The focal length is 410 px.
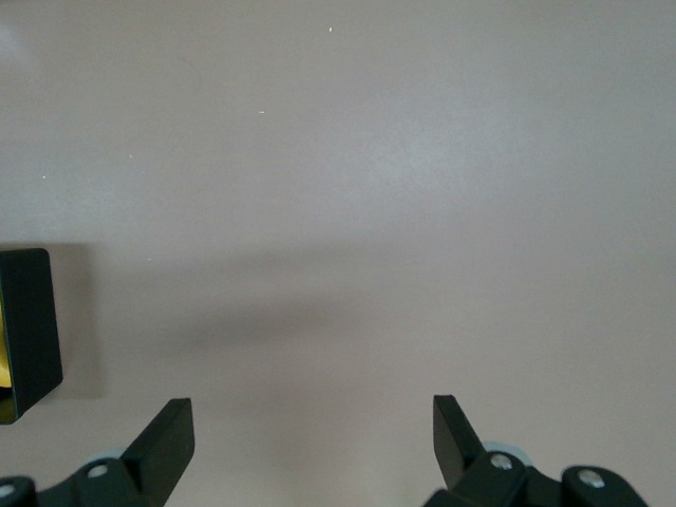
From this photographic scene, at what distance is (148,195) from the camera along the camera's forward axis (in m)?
0.61

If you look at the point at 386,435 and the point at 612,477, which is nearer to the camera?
the point at 612,477

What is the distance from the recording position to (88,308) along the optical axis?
0.64 meters

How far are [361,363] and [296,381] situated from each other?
10.7 centimetres

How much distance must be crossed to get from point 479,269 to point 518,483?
21.03 inches

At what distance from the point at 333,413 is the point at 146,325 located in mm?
326

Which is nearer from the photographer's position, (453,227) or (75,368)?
(453,227)

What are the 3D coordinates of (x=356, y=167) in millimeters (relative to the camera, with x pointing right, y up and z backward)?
(23, 127, -590)

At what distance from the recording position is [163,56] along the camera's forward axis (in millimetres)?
579

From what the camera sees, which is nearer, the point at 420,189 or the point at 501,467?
the point at 501,467

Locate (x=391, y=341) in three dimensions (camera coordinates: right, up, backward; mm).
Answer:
(77, -132, -626)

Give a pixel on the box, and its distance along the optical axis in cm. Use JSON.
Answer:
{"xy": [27, 322], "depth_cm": 58.3}

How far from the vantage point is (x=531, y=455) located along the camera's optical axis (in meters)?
0.64

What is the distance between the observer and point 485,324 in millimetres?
616

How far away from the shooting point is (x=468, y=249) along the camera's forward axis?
0.60m

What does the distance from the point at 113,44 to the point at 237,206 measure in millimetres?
288

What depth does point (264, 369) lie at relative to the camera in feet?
2.11

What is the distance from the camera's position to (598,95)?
56.1 cm
